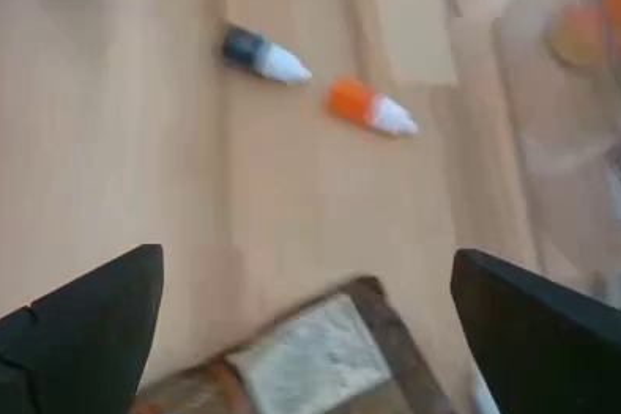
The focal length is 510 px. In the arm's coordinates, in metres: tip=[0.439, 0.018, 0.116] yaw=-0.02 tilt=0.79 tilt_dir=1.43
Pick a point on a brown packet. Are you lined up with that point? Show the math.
Brown packet: pixel (314, 364)
Where the gripper would land if lowered straight down: (258, 339)
Gap right in the picture ≈ 0.025 m
Gap up in the picture ≈ -0.009 m
Picture right, in the arm's axes = (cos(yaw), sin(yaw)) = (cos(-0.02), sin(-0.02)) = (1.000, -0.020)
Picture up, in the arm's axes = (-sin(yaw), cos(yaw)) = (0.020, 1.000)
Move = gap right * picture right + gap up * picture up = 0.025 * (1.000, -0.020) + (-0.009) * (0.020, 1.000) = (0.025, -0.009) m
Target = tip + move = (0.439, 0.018) + (0.025, -0.009) = (0.464, 0.009) m
Distance to move = sqrt(0.025^2 + (-0.009)^2) = 0.027 m
Lined up (within 0.02 m)? 0.027 >= 0.02, so no
